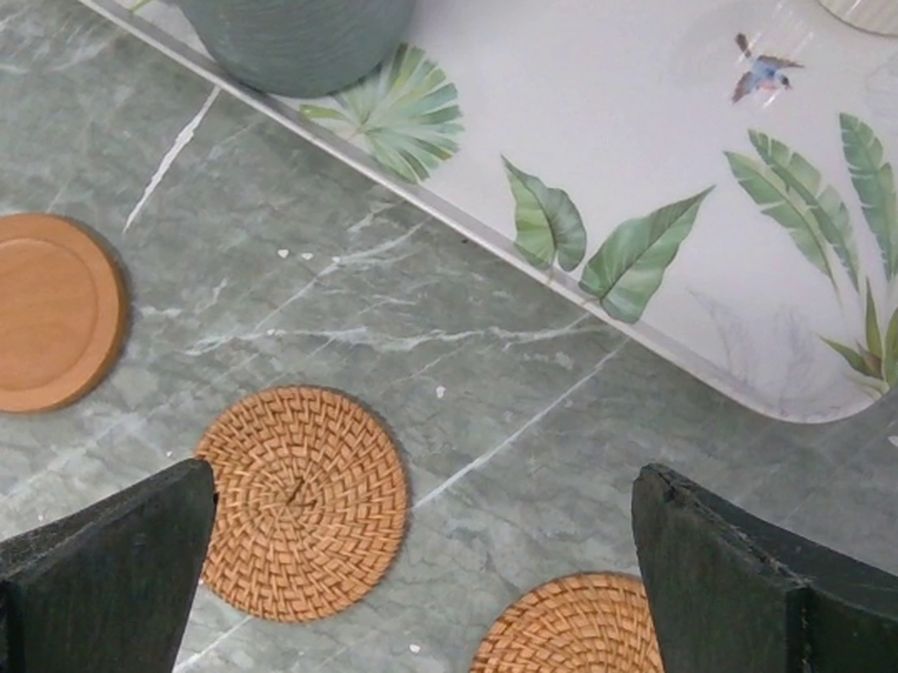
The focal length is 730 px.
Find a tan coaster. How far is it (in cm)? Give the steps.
Location: (297, 448)
Edge pixels: (299, 386), (308, 618)
Apparent span = sqrt((308 - 299)**2 + (618 - 386)**2) = 232 px
Physical span ~ 9.7 cm
Distance = focal length * physical span / apparent span = 730 * 9.7 / 232 = 30.5 cm
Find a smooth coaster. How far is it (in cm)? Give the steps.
Location: (27, 312)
Edge pixels: (28, 214), (28, 412)
Apparent span = 412 - 214 = 198 px
Physical span ~ 8.9 cm
Distance = focal length * physical span / apparent span = 730 * 8.9 / 198 = 32.8 cm
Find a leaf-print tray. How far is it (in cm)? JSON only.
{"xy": [738, 165], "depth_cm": 30.7}
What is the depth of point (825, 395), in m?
0.299
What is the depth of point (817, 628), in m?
0.075
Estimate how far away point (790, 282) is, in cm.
30.3
